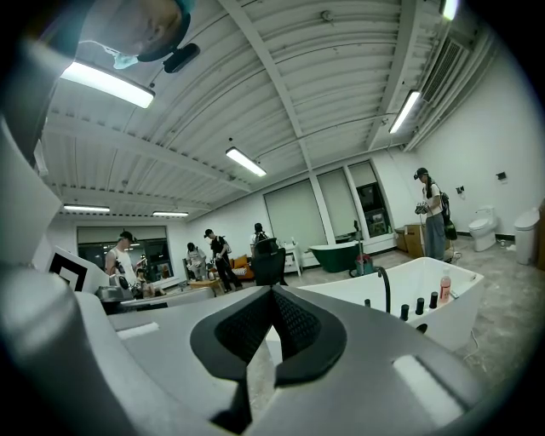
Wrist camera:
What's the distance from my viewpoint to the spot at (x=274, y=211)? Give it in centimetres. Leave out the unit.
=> 403
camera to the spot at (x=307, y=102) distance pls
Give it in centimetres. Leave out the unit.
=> 147
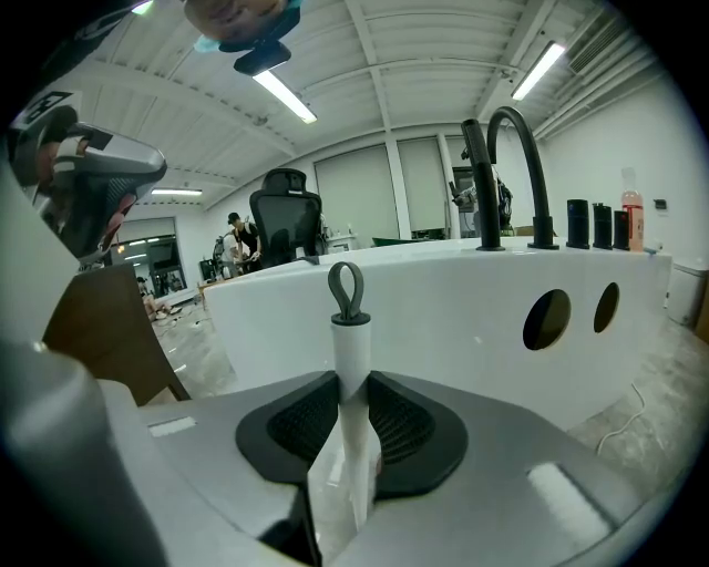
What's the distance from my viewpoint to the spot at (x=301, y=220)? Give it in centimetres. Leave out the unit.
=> 102
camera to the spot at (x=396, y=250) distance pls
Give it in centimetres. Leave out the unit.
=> 85
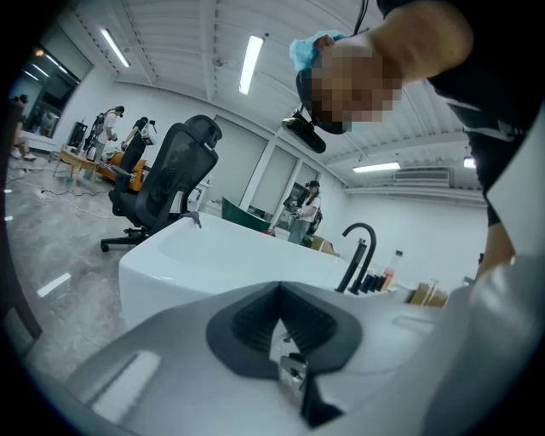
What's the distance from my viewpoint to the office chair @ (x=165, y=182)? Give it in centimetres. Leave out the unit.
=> 63
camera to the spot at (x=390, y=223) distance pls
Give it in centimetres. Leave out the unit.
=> 270
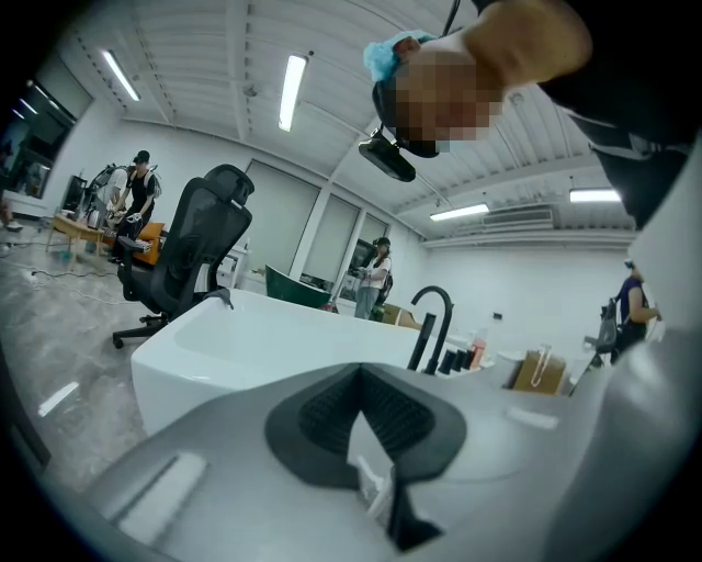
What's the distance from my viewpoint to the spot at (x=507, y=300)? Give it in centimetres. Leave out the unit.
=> 245
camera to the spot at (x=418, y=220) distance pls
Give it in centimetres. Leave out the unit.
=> 378
